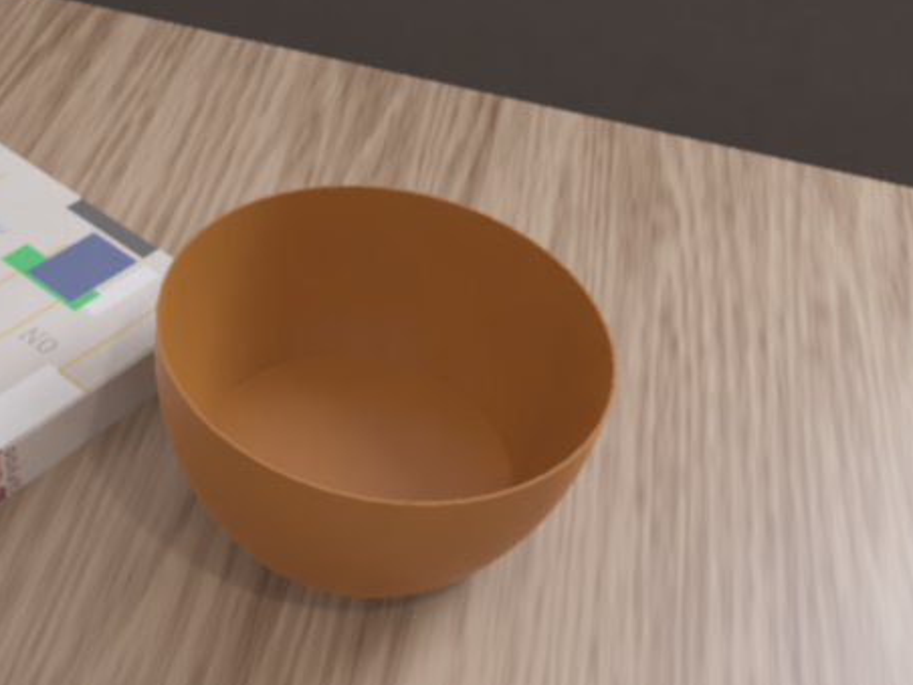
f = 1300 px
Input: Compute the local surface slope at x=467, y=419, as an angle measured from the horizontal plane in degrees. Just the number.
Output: 1
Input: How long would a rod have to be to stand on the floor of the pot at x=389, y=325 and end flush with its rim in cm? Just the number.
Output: 7.9
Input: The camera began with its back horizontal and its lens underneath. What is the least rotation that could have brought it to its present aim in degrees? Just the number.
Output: 49
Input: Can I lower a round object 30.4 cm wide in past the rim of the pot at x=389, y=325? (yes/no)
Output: No.
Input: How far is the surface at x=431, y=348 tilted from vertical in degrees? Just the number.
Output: 27
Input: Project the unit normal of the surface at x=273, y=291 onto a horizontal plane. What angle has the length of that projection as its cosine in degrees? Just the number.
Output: 17
